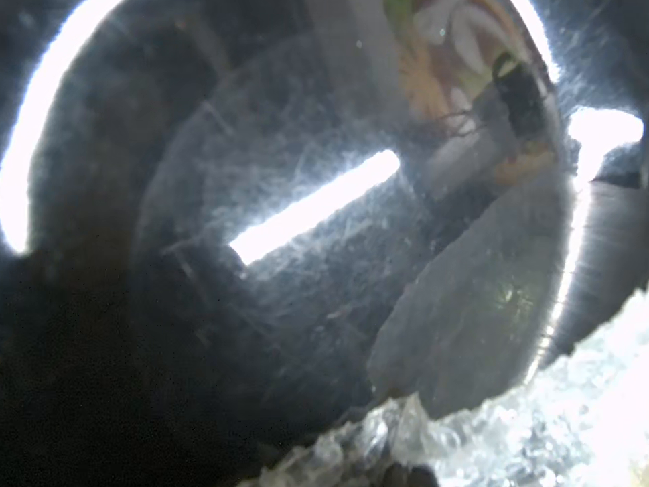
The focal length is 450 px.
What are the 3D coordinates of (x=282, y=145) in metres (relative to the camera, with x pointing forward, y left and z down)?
(0.082, 0.007, -0.016)

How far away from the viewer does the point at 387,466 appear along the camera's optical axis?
9.5 cm

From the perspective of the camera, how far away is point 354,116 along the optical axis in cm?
8.5

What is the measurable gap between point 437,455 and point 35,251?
84mm

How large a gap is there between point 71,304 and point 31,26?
36 millimetres

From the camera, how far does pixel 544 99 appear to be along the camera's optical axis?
0.10m

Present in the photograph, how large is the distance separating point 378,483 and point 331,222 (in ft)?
0.17

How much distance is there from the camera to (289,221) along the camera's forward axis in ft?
0.28

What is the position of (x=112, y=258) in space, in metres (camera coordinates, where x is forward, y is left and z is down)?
(0.075, 0.031, 0.002)

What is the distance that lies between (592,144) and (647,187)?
0.088 feet

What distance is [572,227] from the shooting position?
112 mm

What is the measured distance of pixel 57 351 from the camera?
74 mm

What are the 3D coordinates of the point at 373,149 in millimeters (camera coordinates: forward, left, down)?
(87, -10, -17)

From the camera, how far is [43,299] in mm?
73

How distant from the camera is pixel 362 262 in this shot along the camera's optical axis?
0.296 feet

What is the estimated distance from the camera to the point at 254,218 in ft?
0.27

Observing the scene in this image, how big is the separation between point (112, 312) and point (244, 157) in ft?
0.10

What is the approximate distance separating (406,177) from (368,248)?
16 mm
